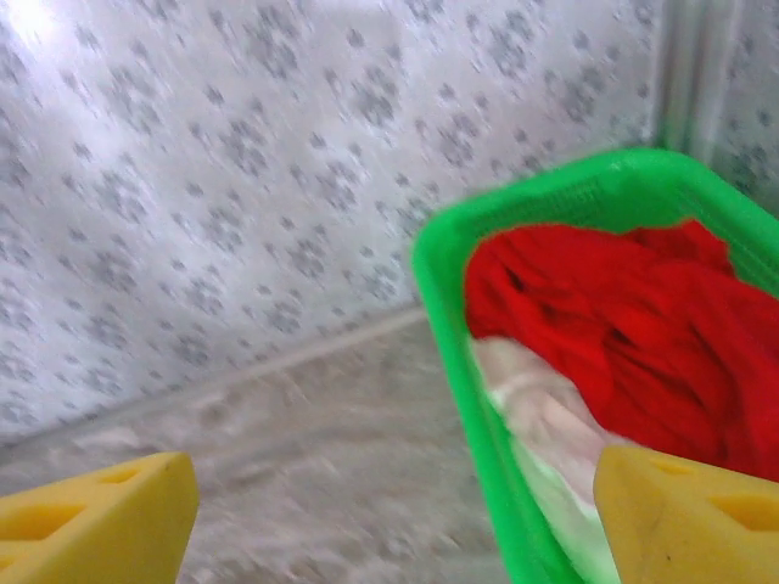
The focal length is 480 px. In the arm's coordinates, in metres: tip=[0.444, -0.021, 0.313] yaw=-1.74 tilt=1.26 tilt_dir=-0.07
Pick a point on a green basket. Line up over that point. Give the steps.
Green basket: pixel (446, 316)
Going straight down, the gripper lands: below the picture
Offset right in the picture ≈ -0.015 m
Offset up in the picture ≈ 0.216 m
Picture right, in the arm's axes = (cos(yaw), sin(yaw)) = (cos(-1.74), sin(-1.74)) = (-0.168, -0.986)
Picture up, in the arm's axes = (-sin(yaw), cos(yaw)) = (0.986, -0.168)
Move = offset right × picture right + offset up × picture up = -0.015 × (-0.168, -0.986) + 0.216 × (0.986, -0.168) = (0.215, -0.021) m
Goal = tip + move = (0.444, -0.021) + (0.215, -0.021) = (0.659, -0.042) m
Length of the move = √(0.215² + (-0.021)²) = 0.216 m
Lined up already (within 0.02 m)? 0.216 ≥ 0.02, so no
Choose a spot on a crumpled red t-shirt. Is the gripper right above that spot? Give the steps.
Crumpled red t-shirt: pixel (609, 316)
Going straight down, the gripper lands: below the picture
Offset right in the picture ≈ 0.101 m
Offset up in the picture ≈ 0.188 m
Picture right, in the arm's axes = (cos(yaw), sin(yaw)) = (cos(-1.74), sin(-1.74)) = (-0.168, -0.986)
Picture up, in the arm's axes = (-sin(yaw), cos(yaw)) = (0.986, -0.168)
Move = offset right × picture right + offset up × picture up = 0.101 × (-0.168, -0.986) + 0.188 × (0.986, -0.168) = (0.168, -0.131) m
Goal = tip + move = (0.444, -0.021) + (0.168, -0.131) = (0.612, -0.152) m
Length of the move = √(0.168² + (-0.131)²) = 0.213 m
Lined up (within 0.02 m)? 0.213 ≥ 0.02, so no
